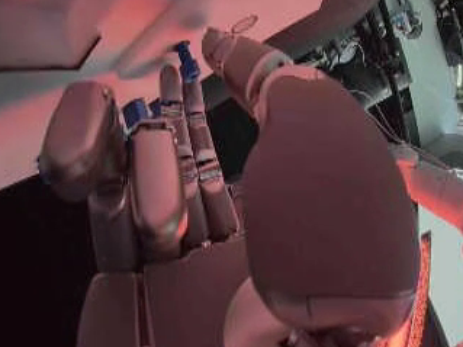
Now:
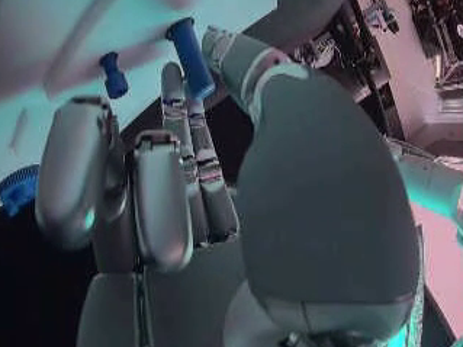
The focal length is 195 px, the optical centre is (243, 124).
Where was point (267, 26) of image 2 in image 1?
[307, 24]
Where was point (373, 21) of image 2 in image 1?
[398, 22]
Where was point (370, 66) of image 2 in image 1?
[395, 69]
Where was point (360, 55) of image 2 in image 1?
[386, 58]
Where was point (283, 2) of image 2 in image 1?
[326, 4]
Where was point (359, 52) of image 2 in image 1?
[384, 54]
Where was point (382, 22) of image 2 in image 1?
[407, 25]
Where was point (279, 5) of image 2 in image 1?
[322, 6]
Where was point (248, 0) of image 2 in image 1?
[299, 3]
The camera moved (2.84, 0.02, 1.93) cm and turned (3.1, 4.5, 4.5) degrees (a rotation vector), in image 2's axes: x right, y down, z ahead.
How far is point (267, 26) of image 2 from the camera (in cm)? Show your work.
Same point in image 1: (307, 24)
Lens distortion: too large to triangulate
Depth by eye ~ 26.3 cm
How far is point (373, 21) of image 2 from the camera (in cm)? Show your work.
Same point in image 1: (398, 22)
Lens distortion: too large to triangulate
Depth by eye ~ 118.7 cm
